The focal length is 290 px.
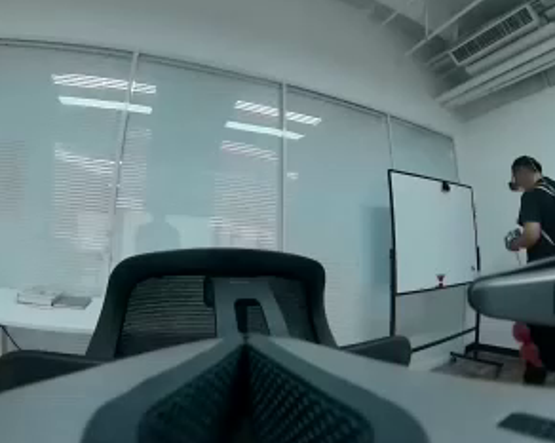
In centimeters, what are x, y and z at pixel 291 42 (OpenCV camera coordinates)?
(13.9, -136.0, 195.4)

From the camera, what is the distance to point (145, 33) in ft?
4.83

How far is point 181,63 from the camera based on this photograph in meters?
1.59

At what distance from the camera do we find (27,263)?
1.17 metres

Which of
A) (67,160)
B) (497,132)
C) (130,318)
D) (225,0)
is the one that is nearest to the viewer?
(130,318)

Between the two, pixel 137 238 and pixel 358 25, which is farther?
pixel 358 25

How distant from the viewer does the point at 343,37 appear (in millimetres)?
2191

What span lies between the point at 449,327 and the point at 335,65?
2.54 metres

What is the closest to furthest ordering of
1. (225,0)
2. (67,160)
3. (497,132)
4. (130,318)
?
(130,318)
(67,160)
(225,0)
(497,132)

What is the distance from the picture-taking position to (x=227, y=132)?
1.71 meters

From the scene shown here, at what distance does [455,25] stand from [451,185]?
5.338ft

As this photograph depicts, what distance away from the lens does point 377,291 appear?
85.43 inches

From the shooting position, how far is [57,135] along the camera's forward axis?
125.8 cm

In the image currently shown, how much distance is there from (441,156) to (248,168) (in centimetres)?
205.5

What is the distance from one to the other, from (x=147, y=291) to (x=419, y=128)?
9.306 ft

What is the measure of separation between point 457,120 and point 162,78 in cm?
302.6

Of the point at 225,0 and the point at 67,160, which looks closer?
the point at 67,160

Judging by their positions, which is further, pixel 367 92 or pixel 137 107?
pixel 367 92

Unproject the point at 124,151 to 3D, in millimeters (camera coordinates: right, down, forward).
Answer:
(-857, -389, 1435)

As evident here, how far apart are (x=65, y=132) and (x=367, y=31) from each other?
104.53 inches

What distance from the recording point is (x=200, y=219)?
161.9 centimetres

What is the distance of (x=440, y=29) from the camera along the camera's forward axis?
2.17 m

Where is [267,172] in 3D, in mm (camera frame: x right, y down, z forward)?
(-64, -317, 1818)
